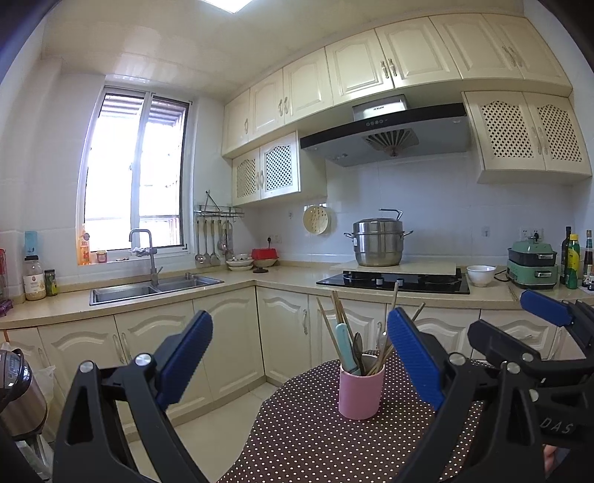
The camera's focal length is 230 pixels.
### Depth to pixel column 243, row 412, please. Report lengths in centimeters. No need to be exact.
106 cm.

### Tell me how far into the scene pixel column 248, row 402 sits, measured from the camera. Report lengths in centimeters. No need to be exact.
116 cm.

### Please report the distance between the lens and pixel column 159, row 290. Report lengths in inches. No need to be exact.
43 in.

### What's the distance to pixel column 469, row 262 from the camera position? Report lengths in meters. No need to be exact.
1.07 m.

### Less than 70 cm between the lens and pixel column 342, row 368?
Yes.

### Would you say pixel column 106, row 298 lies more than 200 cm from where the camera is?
No.

